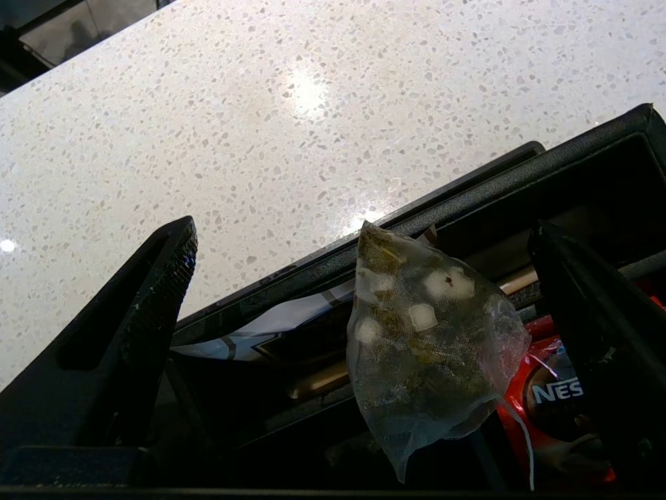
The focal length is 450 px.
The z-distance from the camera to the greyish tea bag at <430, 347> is 104 mm.
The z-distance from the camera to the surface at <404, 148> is 237 mm.
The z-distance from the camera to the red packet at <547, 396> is 161 mm.
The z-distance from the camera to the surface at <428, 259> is 111 mm.
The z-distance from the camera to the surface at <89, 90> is 270 mm.
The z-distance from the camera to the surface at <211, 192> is 250 mm.
